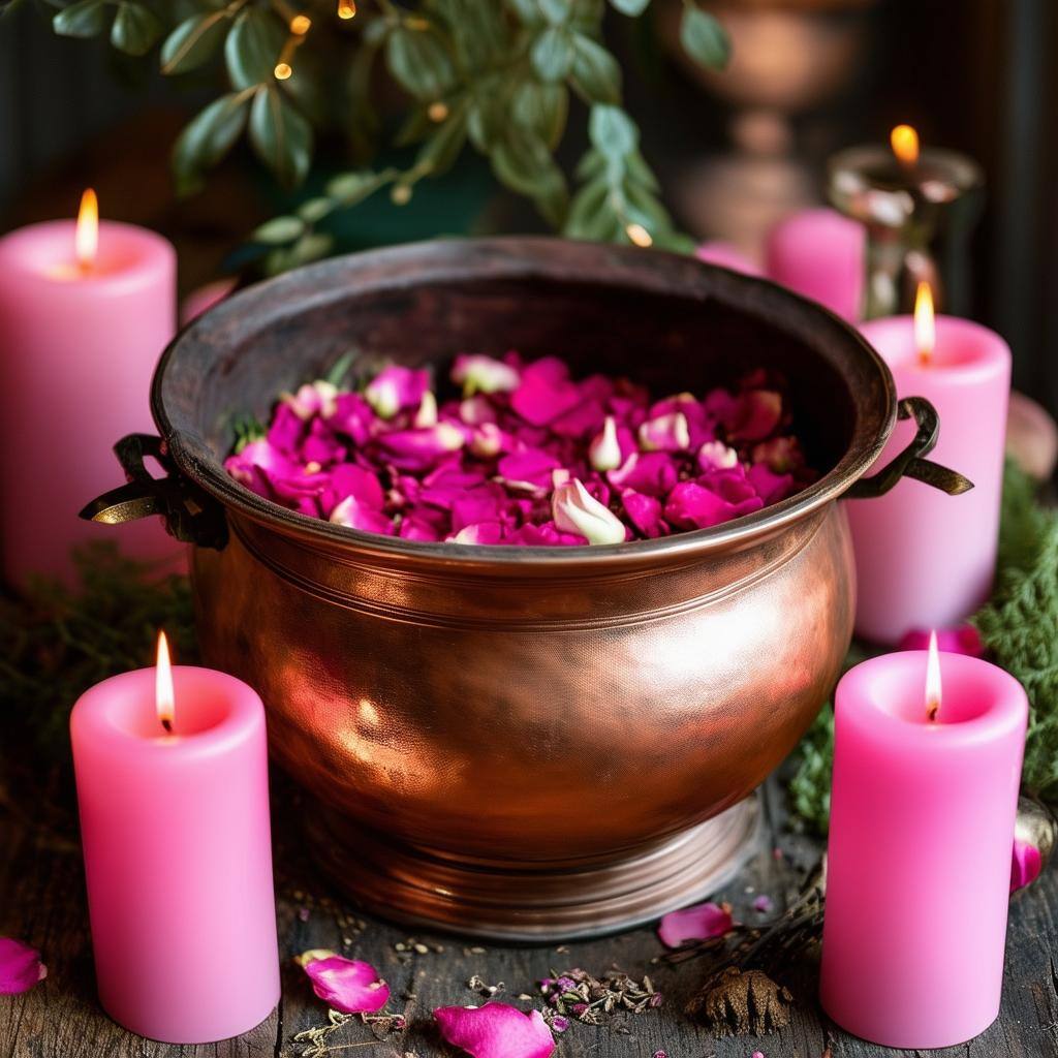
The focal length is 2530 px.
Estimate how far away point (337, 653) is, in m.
0.929
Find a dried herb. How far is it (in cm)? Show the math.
Position in the image: (766, 937)
Edge pixels: (664, 961), (821, 910)
Size in the image = sqrt((821 - 664)^2 + (961 - 910)^2) = 165 px
True size: about 6.5 cm
Distance from the camera = focal length * true size / size in the image = 2530 * 6.5 / 165 = 99.7 cm
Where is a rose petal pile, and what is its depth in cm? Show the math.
Position in the image: (526, 454)
Edge pixels: (229, 458), (801, 454)
Size in the image = sqrt((801 - 229)^2 + (458 - 454)^2) = 572 px
True size: about 24.0 cm
Distance from the camera = focal length * true size / size in the image = 2530 * 24.0 / 572 = 106.2 cm
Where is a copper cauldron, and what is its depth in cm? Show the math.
Position in the image: (522, 646)
Edge pixels: (223, 303), (750, 804)
Size in the image = sqrt((750 - 223)^2 + (804 - 303)^2) = 727 px
True size: about 27.4 cm
Distance from the camera = focal length * true size / size in the image = 2530 * 27.4 / 727 = 95.4 cm
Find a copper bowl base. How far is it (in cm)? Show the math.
Position in the image: (534, 885)
Edge pixels: (338, 882), (763, 844)
Size in the image = sqrt((763 - 338)^2 + (882 - 844)^2) = 427 px
True size: about 17.1 cm
Distance from the camera = focal length * true size / size in the image = 2530 * 17.1 / 427 = 101.3 cm
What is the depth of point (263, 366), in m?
1.073
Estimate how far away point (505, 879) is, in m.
1.000
